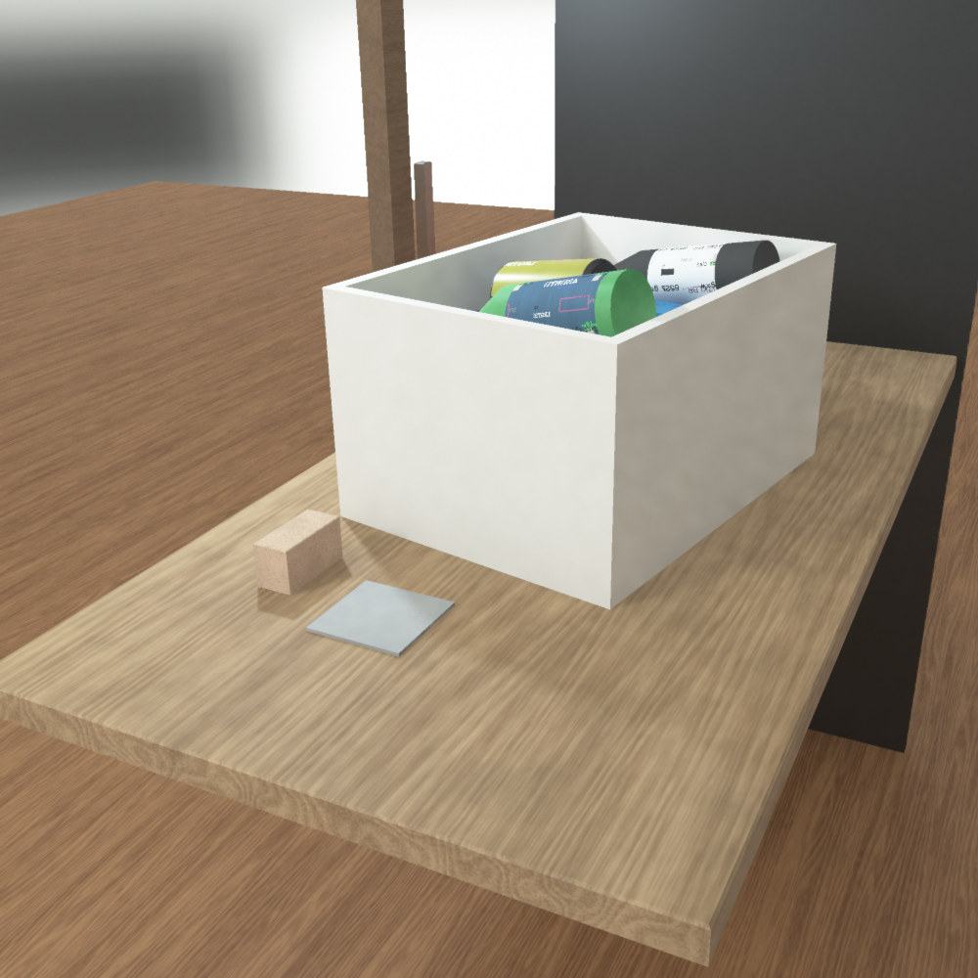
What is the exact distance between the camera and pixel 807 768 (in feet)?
5.64

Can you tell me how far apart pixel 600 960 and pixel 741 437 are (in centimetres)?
71.4

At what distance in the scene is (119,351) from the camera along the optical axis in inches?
146.56

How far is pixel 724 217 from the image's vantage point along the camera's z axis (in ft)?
5.14

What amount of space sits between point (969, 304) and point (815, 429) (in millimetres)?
424

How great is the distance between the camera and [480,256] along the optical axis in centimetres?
114.5

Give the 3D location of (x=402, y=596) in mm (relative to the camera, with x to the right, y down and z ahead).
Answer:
(-71, 88, 941)

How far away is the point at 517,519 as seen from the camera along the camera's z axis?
3.117 feet

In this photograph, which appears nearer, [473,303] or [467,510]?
[467,510]

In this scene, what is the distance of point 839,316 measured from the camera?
154.5cm

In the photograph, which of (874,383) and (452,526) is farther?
(874,383)

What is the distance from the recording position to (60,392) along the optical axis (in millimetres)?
3362

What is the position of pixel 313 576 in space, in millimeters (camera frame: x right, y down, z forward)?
(-149, 74, 975)

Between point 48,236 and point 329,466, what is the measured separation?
188.70 inches

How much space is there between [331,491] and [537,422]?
0.32 metres

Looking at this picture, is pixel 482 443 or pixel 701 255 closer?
pixel 482 443

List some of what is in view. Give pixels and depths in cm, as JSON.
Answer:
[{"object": "tile", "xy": [380, 617], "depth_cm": 91.1}]

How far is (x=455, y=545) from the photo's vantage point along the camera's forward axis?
3.303 ft
